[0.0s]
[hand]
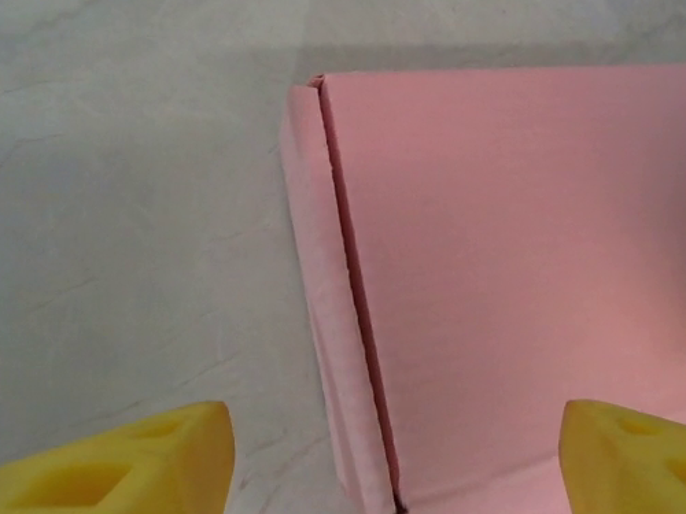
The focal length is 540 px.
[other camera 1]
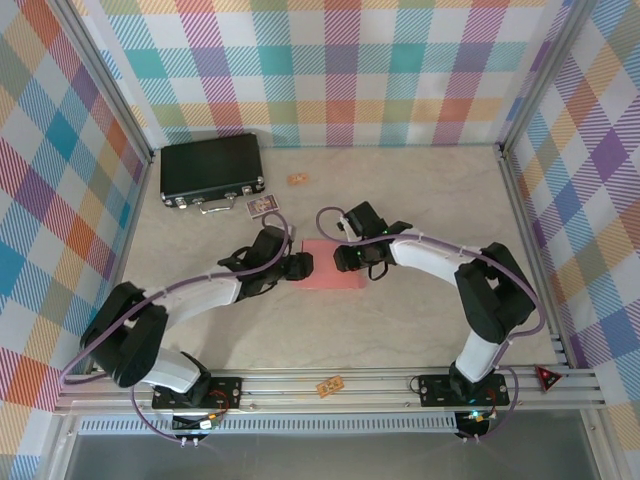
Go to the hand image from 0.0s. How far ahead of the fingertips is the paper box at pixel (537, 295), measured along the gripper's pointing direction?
47 mm
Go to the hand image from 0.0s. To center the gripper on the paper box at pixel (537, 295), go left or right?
right
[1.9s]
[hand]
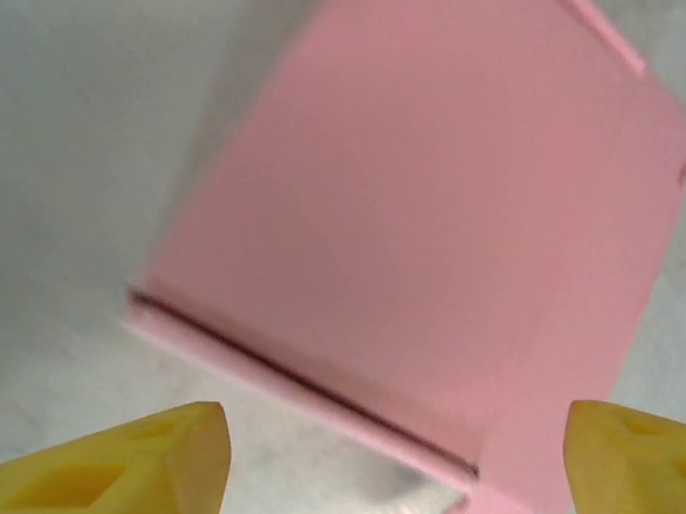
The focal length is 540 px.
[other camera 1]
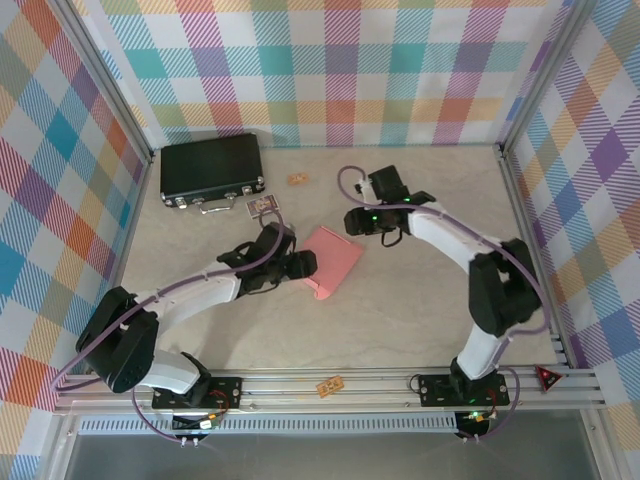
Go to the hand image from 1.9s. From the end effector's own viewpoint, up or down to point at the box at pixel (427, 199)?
up
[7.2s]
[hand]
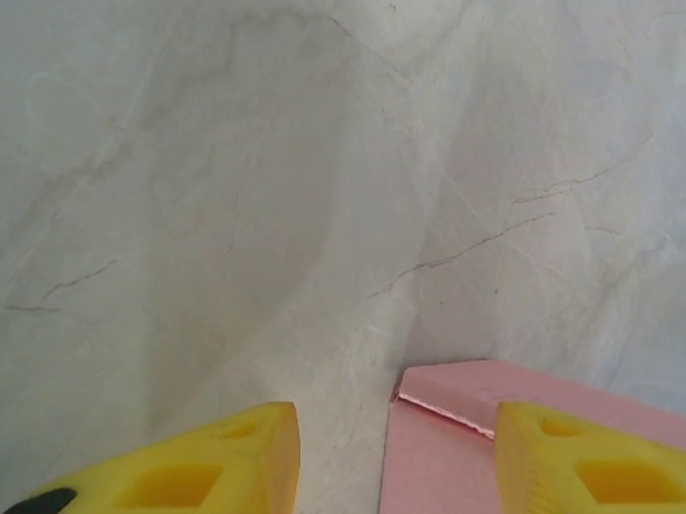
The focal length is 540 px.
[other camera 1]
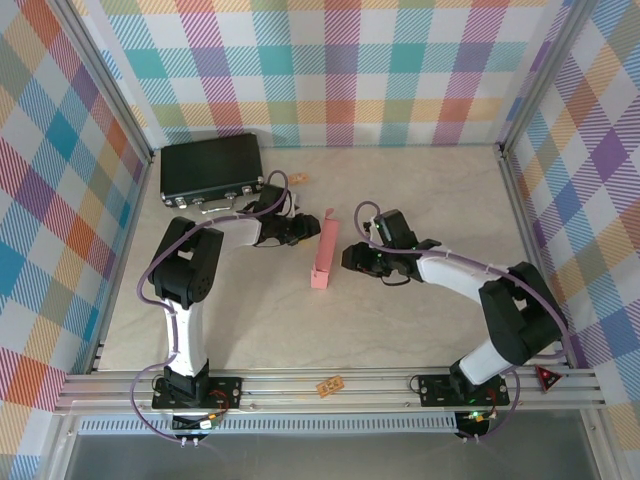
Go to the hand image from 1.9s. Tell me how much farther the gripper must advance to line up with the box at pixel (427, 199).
67 mm
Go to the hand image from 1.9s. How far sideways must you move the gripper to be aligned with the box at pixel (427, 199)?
9 mm right
